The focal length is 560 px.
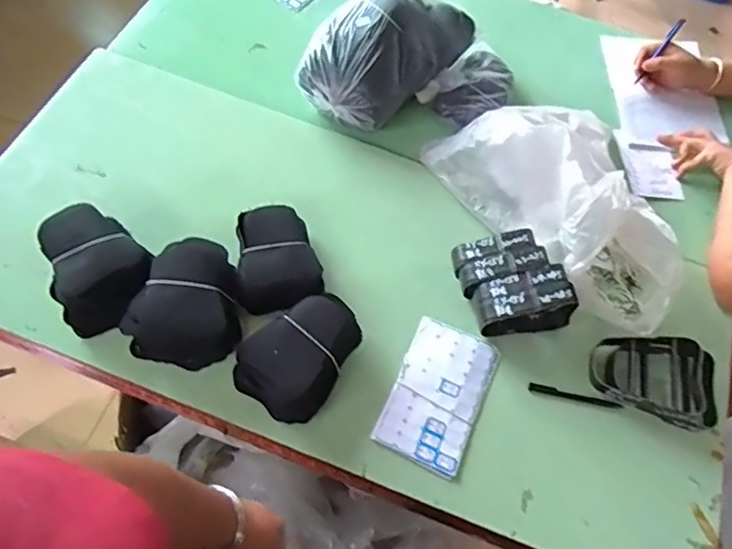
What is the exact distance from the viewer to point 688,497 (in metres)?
0.772

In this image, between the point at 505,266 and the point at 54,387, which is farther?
the point at 54,387

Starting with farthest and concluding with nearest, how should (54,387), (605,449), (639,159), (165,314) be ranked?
(54,387), (639,159), (605,449), (165,314)

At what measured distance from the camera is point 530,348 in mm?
839

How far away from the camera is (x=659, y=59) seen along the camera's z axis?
3.425 ft

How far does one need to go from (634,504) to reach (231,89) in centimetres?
97.6

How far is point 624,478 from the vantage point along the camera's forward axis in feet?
2.545

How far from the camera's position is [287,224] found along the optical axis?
33.60 inches

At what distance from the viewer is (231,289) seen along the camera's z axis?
0.783 m

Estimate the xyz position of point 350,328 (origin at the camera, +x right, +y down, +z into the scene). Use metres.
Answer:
(-0.022, 0.074, 0.768)

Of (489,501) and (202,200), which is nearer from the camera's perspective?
(489,501)

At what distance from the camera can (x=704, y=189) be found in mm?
1012

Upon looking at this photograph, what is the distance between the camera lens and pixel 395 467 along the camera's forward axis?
0.755 meters

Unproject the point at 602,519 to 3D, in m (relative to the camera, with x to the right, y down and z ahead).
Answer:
(0.318, 0.330, 0.750)

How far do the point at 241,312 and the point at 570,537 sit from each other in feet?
1.773

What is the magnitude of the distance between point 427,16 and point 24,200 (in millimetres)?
713

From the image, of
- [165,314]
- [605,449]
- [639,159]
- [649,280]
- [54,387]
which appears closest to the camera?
[165,314]

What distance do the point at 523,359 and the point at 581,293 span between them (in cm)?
14.8

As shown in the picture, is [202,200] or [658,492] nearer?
[658,492]

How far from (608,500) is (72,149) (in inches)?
37.45

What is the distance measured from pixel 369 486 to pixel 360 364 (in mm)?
200

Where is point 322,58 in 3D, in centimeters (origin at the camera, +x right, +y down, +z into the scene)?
(-7.0, -35.3, 91.0)

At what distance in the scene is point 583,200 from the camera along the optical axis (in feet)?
2.516
